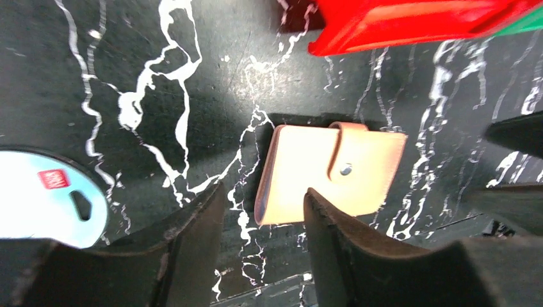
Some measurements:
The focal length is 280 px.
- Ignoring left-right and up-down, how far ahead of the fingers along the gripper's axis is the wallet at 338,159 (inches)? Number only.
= 1.4
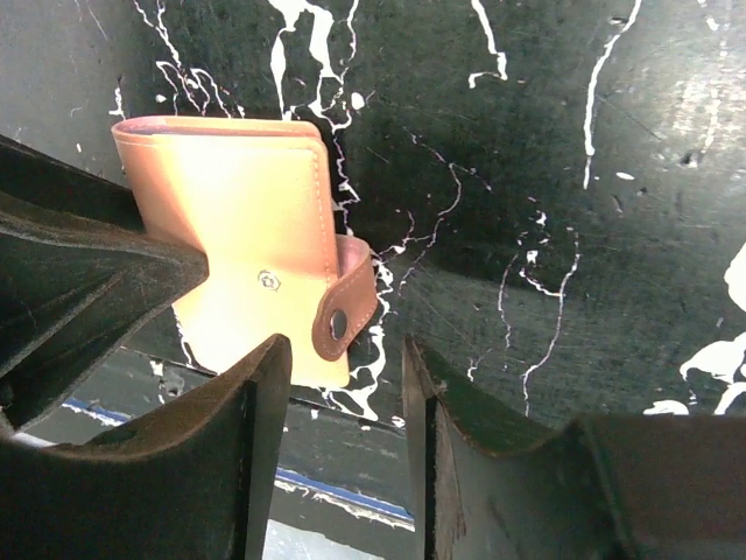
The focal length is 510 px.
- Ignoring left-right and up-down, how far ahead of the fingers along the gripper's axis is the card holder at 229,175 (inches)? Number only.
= 1.8
